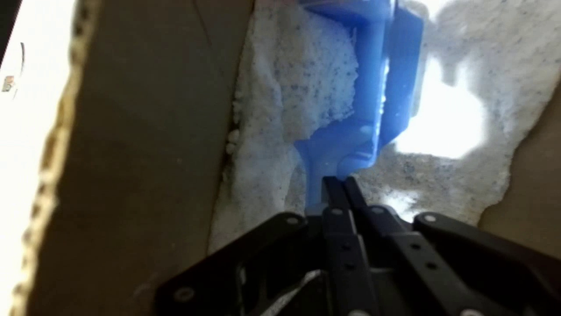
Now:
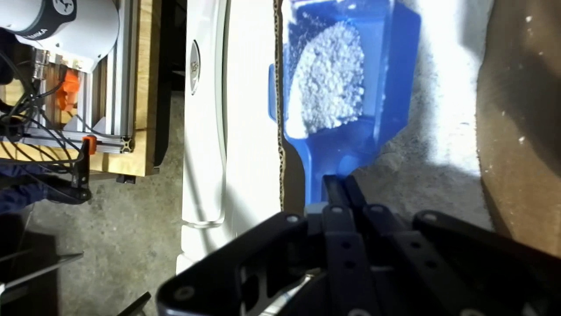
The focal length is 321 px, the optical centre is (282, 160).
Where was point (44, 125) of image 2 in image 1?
out of view
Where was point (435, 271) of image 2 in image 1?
on the gripper
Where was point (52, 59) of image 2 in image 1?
out of view
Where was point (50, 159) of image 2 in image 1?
out of view
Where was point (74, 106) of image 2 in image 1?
out of view
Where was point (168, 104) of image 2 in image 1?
out of view
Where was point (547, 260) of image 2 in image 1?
on the gripper
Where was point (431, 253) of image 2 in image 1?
on the gripper
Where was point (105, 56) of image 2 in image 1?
out of view
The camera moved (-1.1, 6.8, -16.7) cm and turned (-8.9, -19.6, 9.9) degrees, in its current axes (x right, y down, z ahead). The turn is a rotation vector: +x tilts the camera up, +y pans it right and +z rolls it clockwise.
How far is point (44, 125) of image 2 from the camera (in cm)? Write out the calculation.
Same point in image 1: out of view, so can't triangulate
Depth: about 67.7 cm
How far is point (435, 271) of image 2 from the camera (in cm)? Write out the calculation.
Same point in image 1: it moves with the camera, so can't triangulate
Depth: about 8.7 cm
